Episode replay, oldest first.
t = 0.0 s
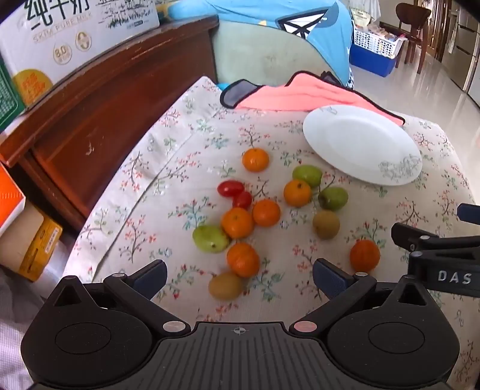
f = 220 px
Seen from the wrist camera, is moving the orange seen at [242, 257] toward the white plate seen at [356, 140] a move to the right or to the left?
right
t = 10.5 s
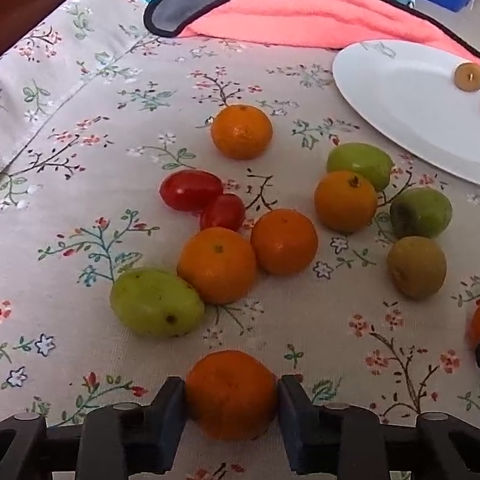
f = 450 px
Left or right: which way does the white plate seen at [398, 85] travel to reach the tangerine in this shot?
left
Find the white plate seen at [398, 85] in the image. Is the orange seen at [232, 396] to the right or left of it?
left
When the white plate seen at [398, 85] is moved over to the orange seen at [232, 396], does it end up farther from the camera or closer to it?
closer
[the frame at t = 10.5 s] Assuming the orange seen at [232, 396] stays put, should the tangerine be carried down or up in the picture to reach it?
down
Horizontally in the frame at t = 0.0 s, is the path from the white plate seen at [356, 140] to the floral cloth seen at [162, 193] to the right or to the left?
left
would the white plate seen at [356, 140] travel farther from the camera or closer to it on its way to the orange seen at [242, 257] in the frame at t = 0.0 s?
closer
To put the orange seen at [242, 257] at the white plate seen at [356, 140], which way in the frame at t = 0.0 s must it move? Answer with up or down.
up
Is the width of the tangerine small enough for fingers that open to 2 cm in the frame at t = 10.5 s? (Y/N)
N
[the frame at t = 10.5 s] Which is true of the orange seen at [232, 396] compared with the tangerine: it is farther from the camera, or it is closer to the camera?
closer
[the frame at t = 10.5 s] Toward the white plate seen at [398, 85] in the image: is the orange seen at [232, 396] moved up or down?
up
